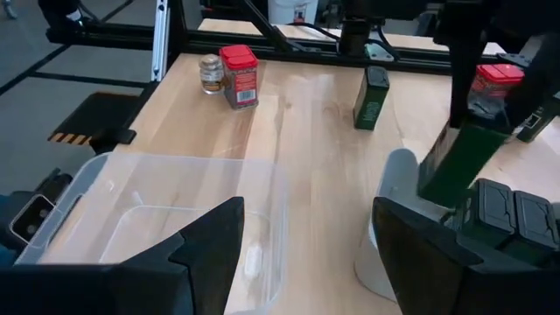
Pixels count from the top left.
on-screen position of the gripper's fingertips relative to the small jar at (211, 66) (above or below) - below
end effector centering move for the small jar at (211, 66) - left: 0.127 m, up: 0.035 m
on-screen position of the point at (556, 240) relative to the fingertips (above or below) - below
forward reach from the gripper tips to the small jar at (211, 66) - 0.391 m
